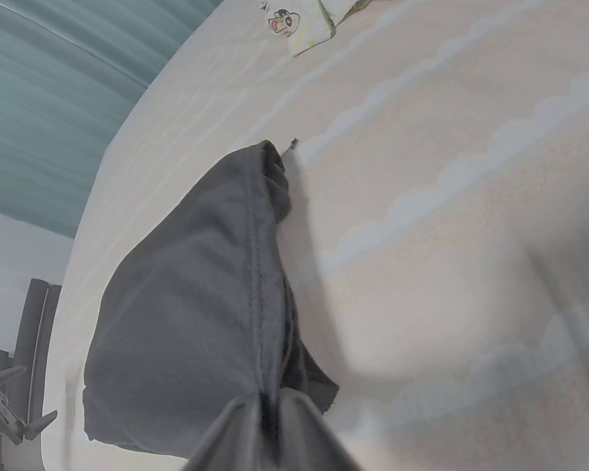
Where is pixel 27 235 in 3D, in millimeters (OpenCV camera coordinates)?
(-2246, -54, 1573)

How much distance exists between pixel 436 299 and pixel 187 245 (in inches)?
6.12

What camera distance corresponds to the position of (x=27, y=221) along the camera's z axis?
1.605m

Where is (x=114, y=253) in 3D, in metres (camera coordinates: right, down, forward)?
(-0.292, 0.025, 0.370)

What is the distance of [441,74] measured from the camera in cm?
13.3

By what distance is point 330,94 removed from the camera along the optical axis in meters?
0.184

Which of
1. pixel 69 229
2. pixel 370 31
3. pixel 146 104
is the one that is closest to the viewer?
pixel 370 31

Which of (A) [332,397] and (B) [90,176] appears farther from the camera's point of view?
(B) [90,176]

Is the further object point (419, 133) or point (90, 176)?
point (90, 176)

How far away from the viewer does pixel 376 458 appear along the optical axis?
8.1 centimetres

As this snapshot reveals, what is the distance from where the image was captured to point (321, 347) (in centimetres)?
11.6

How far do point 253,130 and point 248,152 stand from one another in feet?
0.252

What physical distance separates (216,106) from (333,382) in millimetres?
331

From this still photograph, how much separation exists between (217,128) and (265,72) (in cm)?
8.2

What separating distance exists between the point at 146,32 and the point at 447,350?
1718 mm

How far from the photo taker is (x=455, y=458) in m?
0.067

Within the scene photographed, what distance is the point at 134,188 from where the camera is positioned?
429 millimetres

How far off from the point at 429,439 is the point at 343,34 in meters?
0.284

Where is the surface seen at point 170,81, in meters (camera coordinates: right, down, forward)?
(-0.334, -0.440, 0.639)

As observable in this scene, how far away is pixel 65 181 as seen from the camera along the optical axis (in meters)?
1.538

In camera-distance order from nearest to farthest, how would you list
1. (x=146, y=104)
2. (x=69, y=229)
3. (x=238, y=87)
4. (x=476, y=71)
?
(x=476, y=71) < (x=238, y=87) < (x=146, y=104) < (x=69, y=229)

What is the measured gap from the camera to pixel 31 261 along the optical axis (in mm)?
1536

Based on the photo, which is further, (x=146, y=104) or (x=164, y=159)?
(x=146, y=104)
